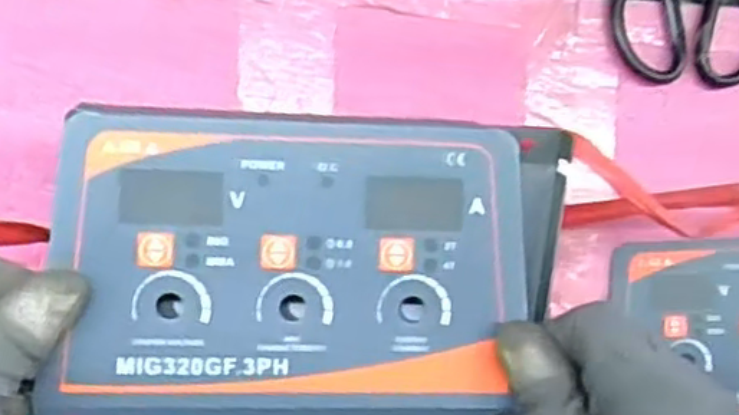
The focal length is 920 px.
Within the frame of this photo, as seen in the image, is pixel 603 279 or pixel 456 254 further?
pixel 603 279

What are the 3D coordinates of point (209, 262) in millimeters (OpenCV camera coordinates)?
(-62, 21, 354)

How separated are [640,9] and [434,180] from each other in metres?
0.267

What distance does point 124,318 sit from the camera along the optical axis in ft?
1.144

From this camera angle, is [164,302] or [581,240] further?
[581,240]

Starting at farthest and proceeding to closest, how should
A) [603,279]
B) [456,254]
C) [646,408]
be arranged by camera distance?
[603,279], [456,254], [646,408]

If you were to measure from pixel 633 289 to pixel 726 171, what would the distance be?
8.9 cm

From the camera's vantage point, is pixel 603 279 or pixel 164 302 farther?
pixel 603 279

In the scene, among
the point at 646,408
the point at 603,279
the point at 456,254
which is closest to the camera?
the point at 646,408

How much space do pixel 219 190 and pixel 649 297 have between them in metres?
0.309

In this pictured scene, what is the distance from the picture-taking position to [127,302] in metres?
0.349

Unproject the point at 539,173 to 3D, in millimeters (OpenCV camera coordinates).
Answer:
(71, -14, 388)

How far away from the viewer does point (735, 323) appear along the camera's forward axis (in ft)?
1.812

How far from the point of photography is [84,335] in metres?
0.346

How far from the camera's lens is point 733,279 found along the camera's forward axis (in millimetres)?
558

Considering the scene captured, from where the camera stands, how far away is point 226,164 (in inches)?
13.94

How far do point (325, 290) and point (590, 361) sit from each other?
10.4cm

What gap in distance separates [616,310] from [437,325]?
0.739ft

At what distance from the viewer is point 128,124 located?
35.0 centimetres

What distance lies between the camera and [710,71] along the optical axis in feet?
1.862

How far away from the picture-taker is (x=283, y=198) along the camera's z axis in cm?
35.8

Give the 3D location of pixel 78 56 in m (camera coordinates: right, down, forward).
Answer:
(-0.159, -0.082, 0.505)

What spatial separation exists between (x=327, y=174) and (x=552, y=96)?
23.4cm
